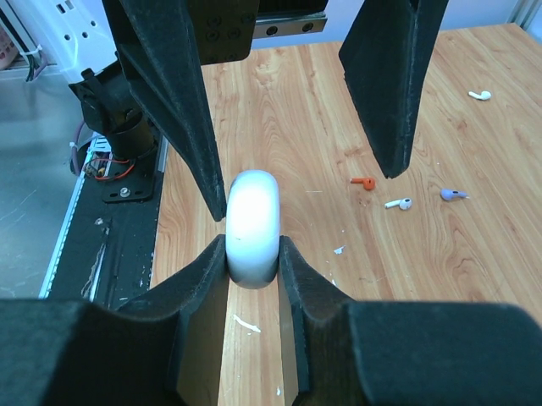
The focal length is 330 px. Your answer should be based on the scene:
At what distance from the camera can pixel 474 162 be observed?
464 mm

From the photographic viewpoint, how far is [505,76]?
580mm

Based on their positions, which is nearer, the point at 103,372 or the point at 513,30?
the point at 103,372

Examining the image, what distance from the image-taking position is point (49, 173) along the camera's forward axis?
1.628ft

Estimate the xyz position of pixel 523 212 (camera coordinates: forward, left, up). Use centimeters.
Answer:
(41.1, -32.2, -1.5)

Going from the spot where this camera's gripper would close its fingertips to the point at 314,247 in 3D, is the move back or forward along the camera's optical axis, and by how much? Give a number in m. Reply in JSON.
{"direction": "forward", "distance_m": 0.251}

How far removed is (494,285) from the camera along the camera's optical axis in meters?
0.359

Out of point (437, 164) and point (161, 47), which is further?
point (437, 164)

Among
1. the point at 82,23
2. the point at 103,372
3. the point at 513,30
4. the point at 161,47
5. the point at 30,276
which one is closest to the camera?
the point at 103,372

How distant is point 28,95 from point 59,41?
36.4 cm

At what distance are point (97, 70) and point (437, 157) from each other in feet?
1.517

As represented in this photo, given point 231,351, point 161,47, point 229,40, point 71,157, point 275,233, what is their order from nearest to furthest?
point 161,47, point 275,233, point 229,40, point 231,351, point 71,157

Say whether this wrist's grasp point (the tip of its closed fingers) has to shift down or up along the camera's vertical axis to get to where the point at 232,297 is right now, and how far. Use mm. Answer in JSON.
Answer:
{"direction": "down", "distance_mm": 88}

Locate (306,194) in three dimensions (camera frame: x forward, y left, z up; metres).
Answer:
(0.448, -0.052, 0.008)

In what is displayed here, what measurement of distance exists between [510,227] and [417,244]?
0.120 m

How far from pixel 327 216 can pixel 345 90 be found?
0.900ft

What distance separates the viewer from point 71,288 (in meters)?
0.381

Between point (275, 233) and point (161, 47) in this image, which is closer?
point (161, 47)

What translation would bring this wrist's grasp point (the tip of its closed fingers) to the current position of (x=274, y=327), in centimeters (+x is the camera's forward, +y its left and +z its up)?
(19.7, -1.3, -11.4)

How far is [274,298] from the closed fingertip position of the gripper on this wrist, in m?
0.234

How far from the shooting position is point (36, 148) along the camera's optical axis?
53.2cm

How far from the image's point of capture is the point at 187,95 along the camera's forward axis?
0.107 metres

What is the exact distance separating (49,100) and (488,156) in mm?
753

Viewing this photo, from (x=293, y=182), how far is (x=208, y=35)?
327 millimetres

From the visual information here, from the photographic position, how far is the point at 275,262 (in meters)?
0.123

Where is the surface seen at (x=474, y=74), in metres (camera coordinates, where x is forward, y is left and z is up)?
(0.590, -0.373, 0.230)

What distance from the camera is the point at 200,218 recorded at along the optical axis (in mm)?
434
